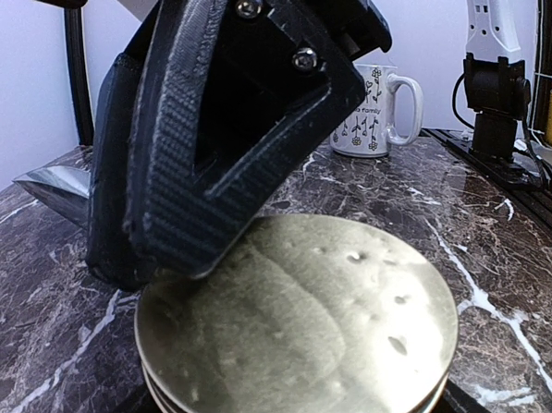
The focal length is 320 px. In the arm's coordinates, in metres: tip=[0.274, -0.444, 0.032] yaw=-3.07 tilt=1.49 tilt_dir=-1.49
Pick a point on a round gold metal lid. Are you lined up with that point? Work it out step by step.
Round gold metal lid: pixel (317, 337)
Spot straight below the gripper: (295, 391)
Error right in the picture ≈ 0.005 m
Error up in the picture ≈ -0.009 m, ignoring height (the point only appears above the landing spot because of the viewpoint)
Picture right, in the arm's axes = (cos(yaw), sin(yaw)) = (cos(-3.07), sin(-3.07)) = (-0.997, -0.072)
Picture up, in the arm's axes = (-sin(yaw), cos(yaw)) = (0.072, -0.997)
Move = error right * picture right + error up * picture up = 0.005 * (-0.997, -0.072) + (-0.009) * (0.072, -0.997) = (-0.006, 0.009) m
Target = tip + move = (0.274, -0.444) + (-0.006, 0.009) = (0.268, -0.435) m
Length of the move = sqrt((-0.006)^2 + 0.009^2) = 0.011 m
Lined up (within 0.02 m)? 0.011 < 0.02, so yes
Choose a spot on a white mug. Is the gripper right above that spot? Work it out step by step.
White mug: pixel (368, 133)
Spot straight below the gripper: (295, 391)
Error right in the picture ≈ 0.095 m
Error up in the picture ≈ 0.328 m
Picture right, in the arm's axes = (cos(yaw), sin(yaw)) = (cos(-3.07), sin(-3.07)) = (-0.997, -0.072)
Picture up, in the arm's axes = (-sin(yaw), cos(yaw)) = (0.072, -0.997)
Move = error right * picture right + error up * picture up = 0.095 * (-0.997, -0.072) + 0.328 * (0.072, -0.997) = (-0.071, -0.334) m
Target = tip + move = (0.274, -0.444) + (-0.071, -0.334) = (0.203, -0.778) m
Length of the move = sqrt((-0.071)^2 + (-0.334)^2) = 0.341 m
Lined up (within 0.02 m)? 0.341 >= 0.02, so no
